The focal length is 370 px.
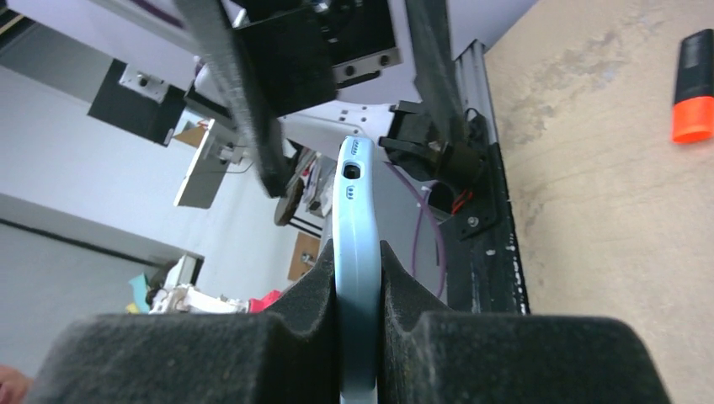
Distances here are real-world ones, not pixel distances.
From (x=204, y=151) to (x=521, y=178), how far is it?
1.051 m

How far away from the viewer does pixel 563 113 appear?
0.431 meters

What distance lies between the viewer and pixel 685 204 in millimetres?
287

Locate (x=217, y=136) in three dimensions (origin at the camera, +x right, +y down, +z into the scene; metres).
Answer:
(-0.491, -0.240, 1.224)

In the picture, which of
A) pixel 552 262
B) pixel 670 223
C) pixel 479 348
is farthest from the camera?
pixel 552 262

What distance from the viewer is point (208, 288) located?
100.53 inches

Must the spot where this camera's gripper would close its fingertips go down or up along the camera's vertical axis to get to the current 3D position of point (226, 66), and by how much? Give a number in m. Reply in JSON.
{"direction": "up", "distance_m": 0.073}

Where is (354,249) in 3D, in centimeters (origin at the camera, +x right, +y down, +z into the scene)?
(-0.2, 1.0, 9.1)

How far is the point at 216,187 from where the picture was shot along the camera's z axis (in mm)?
1366

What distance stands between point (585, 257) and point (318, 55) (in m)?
0.306

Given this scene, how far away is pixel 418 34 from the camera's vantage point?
151 millimetres

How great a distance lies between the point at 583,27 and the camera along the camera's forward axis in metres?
0.453

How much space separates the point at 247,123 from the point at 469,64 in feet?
2.019

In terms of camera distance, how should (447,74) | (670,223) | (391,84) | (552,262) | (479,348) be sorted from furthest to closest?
(391,84)
(552,262)
(670,223)
(447,74)
(479,348)

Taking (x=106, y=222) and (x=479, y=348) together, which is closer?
(x=479, y=348)

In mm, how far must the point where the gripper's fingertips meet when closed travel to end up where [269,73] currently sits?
108

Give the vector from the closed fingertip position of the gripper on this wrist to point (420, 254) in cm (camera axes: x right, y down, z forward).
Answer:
(9.0, 5.7, 42.3)

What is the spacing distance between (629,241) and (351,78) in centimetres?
27.9

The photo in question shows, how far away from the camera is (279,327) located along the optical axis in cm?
3.5

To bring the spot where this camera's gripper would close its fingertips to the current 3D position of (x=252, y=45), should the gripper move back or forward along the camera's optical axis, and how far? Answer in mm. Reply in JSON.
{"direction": "forward", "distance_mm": 32}

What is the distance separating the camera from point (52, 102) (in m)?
2.594

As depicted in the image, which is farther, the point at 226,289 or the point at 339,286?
the point at 226,289

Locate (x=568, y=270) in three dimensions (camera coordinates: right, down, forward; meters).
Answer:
(0.199, 0.061, 0.354)

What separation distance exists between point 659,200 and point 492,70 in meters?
0.368

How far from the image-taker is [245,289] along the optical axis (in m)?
2.654

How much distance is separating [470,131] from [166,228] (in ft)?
8.445
